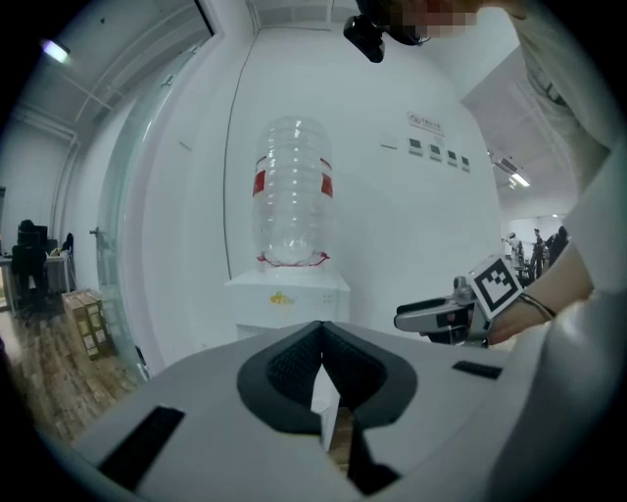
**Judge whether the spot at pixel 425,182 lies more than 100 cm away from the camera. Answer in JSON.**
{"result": false}

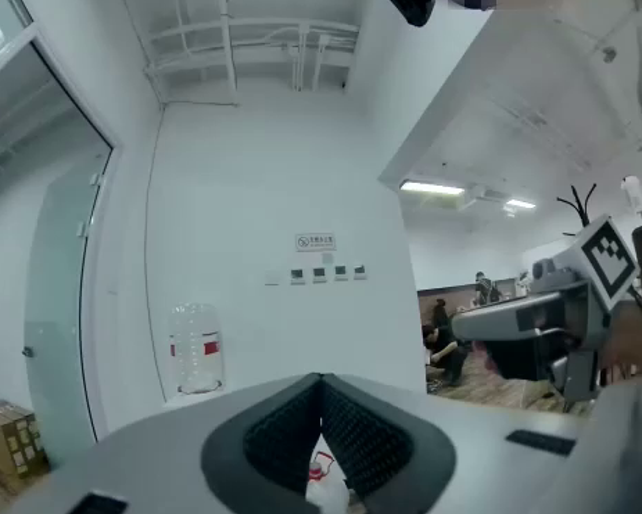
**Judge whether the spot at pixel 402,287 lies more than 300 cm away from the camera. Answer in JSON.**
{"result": false}

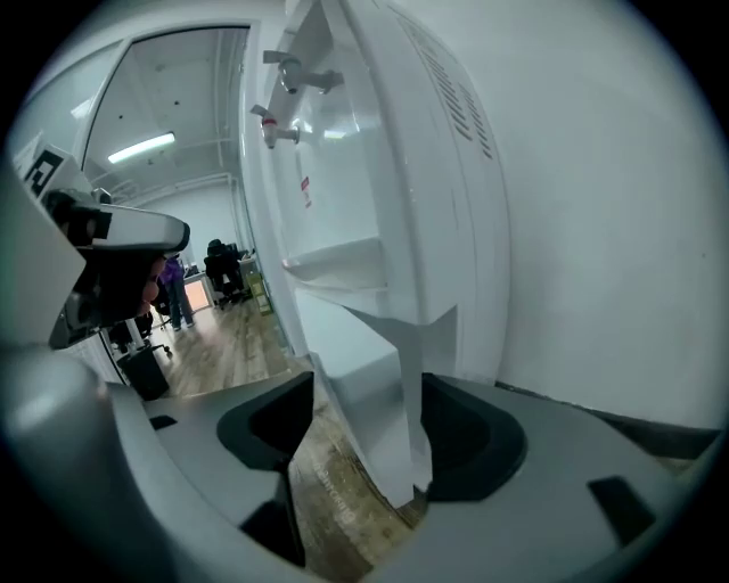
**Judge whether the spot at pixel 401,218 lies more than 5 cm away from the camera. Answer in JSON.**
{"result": true}

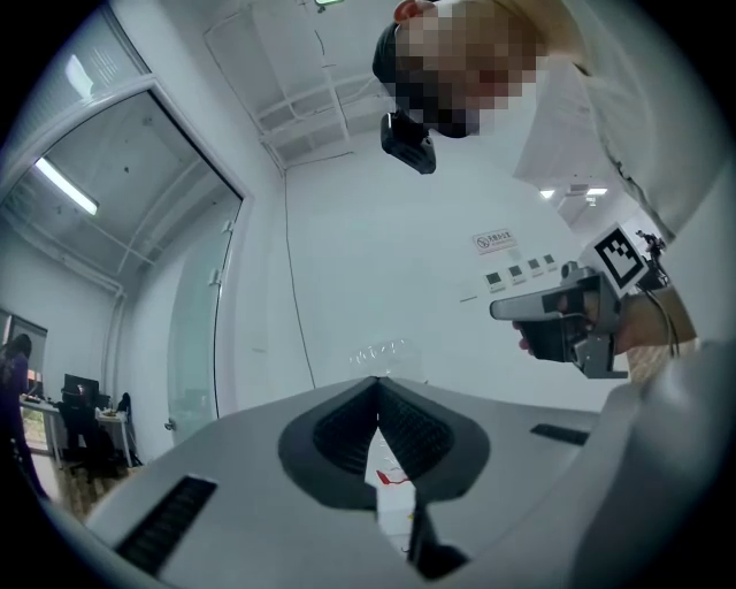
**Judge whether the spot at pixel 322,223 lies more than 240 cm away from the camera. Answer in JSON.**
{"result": false}

